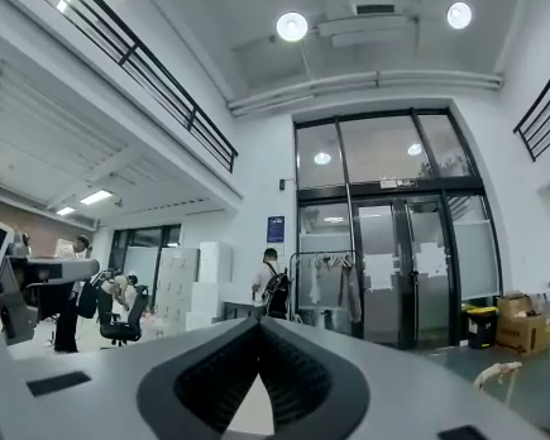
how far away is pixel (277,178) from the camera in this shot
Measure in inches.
Somewhere near 118.9 in.
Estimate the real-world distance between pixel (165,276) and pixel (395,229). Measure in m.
They're about 3.532 m apart.
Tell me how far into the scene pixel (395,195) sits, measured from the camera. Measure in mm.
The depth is 2588 mm.
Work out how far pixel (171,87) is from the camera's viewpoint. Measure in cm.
Maybe 197.5 cm.
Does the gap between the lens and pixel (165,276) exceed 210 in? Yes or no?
no
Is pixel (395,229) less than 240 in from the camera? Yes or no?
yes
